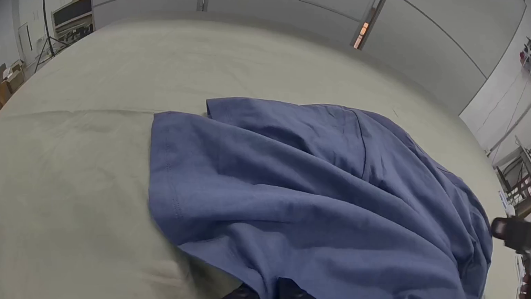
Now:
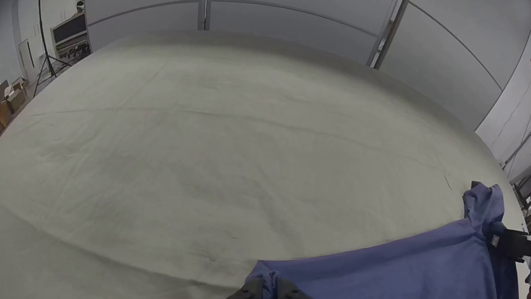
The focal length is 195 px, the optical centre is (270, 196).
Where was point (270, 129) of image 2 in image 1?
[245, 60]
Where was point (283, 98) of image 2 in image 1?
[259, 48]
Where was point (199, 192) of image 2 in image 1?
[196, 81]
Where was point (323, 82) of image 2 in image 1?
[294, 45]
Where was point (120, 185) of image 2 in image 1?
[144, 81]
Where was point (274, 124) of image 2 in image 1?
[249, 59]
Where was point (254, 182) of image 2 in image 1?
[231, 79]
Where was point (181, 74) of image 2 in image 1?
[186, 35]
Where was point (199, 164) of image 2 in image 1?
[197, 71]
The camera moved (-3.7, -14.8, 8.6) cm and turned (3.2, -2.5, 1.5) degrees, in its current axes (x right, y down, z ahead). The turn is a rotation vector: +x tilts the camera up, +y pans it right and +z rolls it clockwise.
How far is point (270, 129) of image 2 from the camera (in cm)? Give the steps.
In image 1: (245, 60)
Lens distortion: too large to triangulate
Estimated depth ≈ 23.2 cm
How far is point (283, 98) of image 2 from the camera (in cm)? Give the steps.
In image 1: (259, 48)
Lens distortion: too large to triangulate
Estimated depth ≈ 28.2 cm
